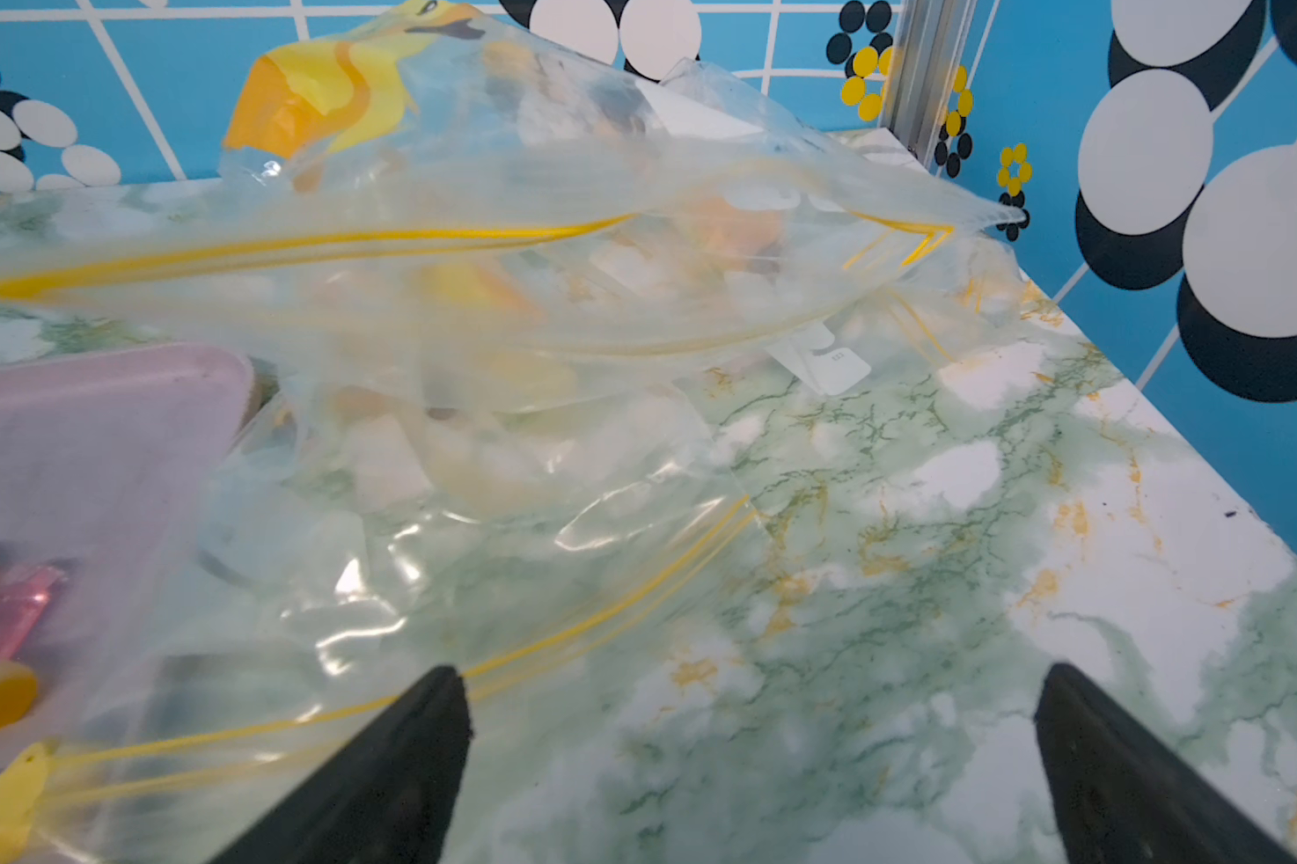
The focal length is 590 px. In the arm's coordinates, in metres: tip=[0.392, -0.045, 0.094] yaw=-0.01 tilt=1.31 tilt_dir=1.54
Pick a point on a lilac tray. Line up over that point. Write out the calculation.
Lilac tray: pixel (72, 486)
Spot straight below the gripper: (715, 832)
Offset right in the picture: about -0.219 m
Offset up in the picture: about 0.082 m
Picture right, in the arm's axes = (cos(yaw), sin(yaw)) = (cos(-0.01), sin(-0.01)) = (1.000, -0.010)
Picture up, in the arm's axes = (-sin(yaw), cos(yaw)) = (0.010, 1.000)
Move = offset right * picture right + offset up * picture up = -0.219 * (1.000, -0.010) + 0.082 * (0.010, 1.000) = (-0.218, 0.084) m
New position = tip + move = (0.392, -0.045) + (-0.218, 0.084) = (0.174, 0.039) m
Distance to move = sqrt((-0.218)^2 + 0.084^2) = 0.234 m
Lined up already (within 0.02 m)? 0.234 >= 0.02, so no
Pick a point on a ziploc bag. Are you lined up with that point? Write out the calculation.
Ziploc bag: pixel (518, 559)
Spot straight below the gripper: (715, 832)
Offset right in the picture: about -0.068 m
Offset up in the picture: about 0.065 m
Picture right, in the arm's axes = (cos(yaw), sin(yaw)) = (cos(-0.01), sin(-0.01)) = (1.000, -0.010)
Picture up, in the arm's axes = (-sin(yaw), cos(yaw)) = (0.010, 1.000)
Move = offset right * picture right + offset up * picture up = -0.068 * (1.000, -0.010) + 0.065 * (0.010, 1.000) = (-0.067, 0.066) m
New position = tip + move = (0.392, -0.045) + (-0.067, 0.066) = (0.325, 0.021) m
Distance to move = sqrt((-0.067)^2 + 0.066^2) = 0.094 m
Lined up (within 0.02 m)? 0.094 >= 0.02, so no
